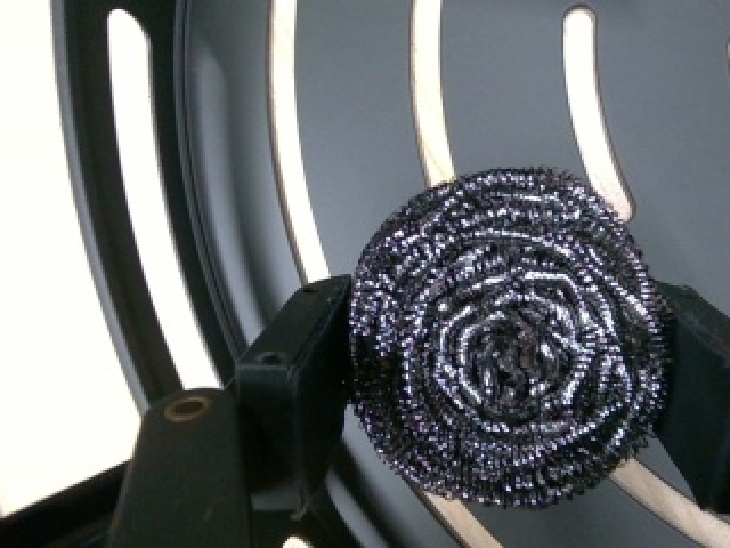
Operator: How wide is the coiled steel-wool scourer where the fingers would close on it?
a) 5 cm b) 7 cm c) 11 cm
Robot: a
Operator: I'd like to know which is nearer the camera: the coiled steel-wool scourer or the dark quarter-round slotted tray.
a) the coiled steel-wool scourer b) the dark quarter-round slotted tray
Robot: a
